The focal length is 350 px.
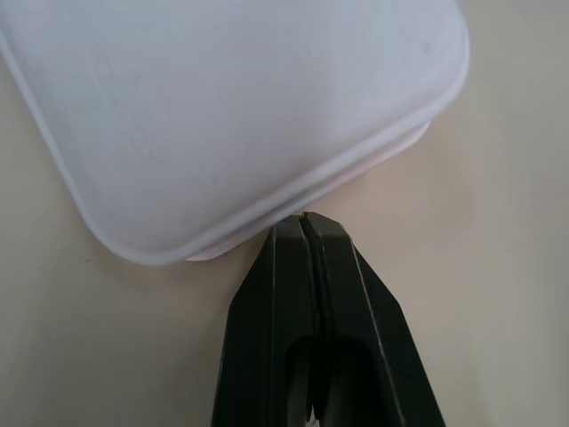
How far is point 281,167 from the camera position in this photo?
76mm

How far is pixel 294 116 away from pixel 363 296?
0.04 metres

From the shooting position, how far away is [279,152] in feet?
0.25

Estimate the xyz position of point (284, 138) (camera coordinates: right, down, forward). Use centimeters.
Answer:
(0.1, -1.6, 7.8)

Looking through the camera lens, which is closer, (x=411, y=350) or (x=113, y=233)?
(x=411, y=350)

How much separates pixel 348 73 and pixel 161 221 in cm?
5.4

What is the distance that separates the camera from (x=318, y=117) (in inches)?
3.09

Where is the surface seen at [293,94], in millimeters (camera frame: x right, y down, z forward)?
(3, -27, 80)

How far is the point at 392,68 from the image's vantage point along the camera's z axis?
0.08 m

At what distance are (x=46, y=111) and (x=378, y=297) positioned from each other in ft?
0.29

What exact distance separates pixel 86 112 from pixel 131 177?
2.3 centimetres

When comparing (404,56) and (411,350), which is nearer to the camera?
(411,350)

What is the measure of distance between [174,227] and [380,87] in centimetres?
5.6

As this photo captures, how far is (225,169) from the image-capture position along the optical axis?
76 mm

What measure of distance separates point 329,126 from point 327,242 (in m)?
0.03

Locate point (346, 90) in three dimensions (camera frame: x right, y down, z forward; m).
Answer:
(0.015, -0.028, 0.080)

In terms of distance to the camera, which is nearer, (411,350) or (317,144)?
(411,350)

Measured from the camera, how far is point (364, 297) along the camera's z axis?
0.06 meters

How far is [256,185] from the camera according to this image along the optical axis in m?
0.07

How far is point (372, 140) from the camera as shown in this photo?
0.08 metres

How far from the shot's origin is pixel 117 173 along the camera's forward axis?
7.9cm
